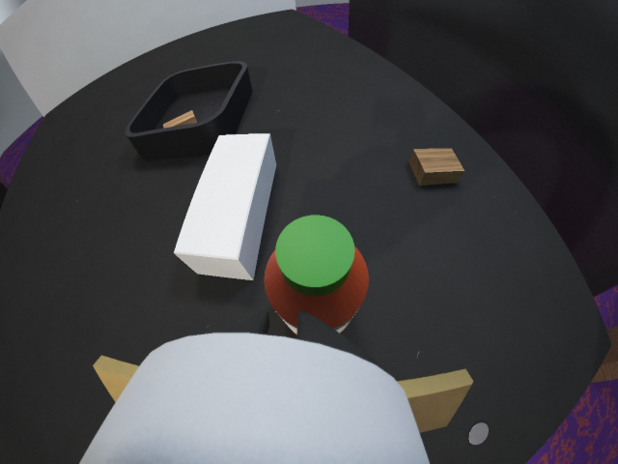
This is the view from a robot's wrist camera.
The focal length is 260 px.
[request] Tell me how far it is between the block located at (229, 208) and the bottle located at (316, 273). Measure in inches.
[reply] I get 4.4 inches.
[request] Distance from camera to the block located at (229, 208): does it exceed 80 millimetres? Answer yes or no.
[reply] Yes.
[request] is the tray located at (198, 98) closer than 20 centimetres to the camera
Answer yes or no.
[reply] No.
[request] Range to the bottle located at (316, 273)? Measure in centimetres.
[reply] About 9.3 centimetres from the camera.
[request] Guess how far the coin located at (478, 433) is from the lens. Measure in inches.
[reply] Depth: 5.0 inches.
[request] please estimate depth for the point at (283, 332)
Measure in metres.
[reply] It's roughly 0.182 metres from the lens.
